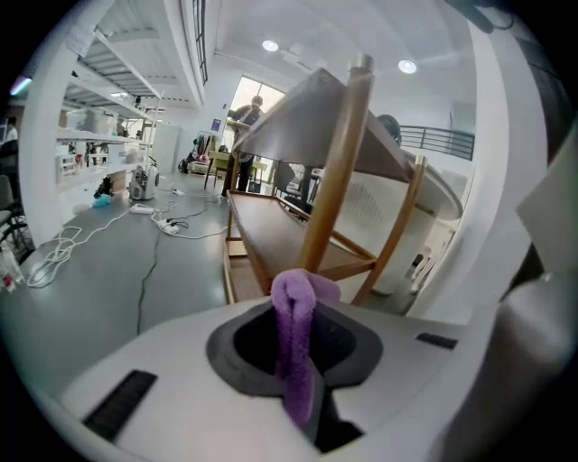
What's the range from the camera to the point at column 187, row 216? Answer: The point at column 187, row 216 sits 1.054 meters from the camera.
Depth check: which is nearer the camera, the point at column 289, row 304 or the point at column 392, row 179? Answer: In this photo, of the point at column 289, row 304 and the point at column 392, row 179, the one closer to the camera is the point at column 289, row 304.
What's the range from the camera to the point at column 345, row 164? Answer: The image puts the point at column 345, row 164 at a depth of 0.101 meters.
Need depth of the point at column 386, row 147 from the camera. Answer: The range from the camera to the point at column 386, row 147 is 0.135 meters.
